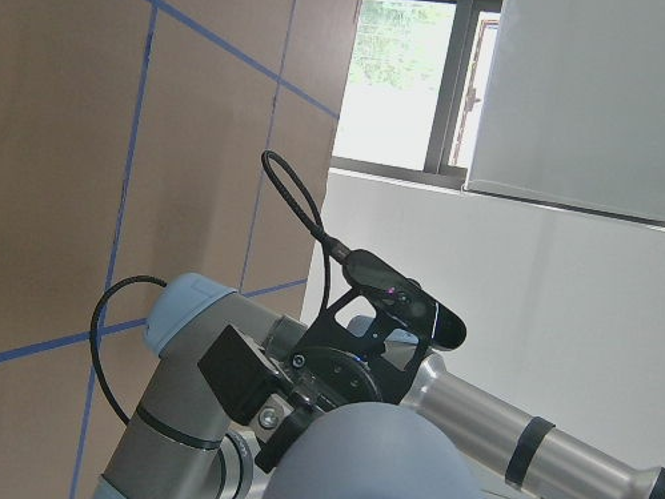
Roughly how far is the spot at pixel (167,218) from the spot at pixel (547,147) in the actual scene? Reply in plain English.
About 1755mm.

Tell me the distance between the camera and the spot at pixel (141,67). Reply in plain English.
710mm or so.

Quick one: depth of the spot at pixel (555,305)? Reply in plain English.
About 2214mm from the camera.

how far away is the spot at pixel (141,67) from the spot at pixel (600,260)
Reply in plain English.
Looks like 1865mm.

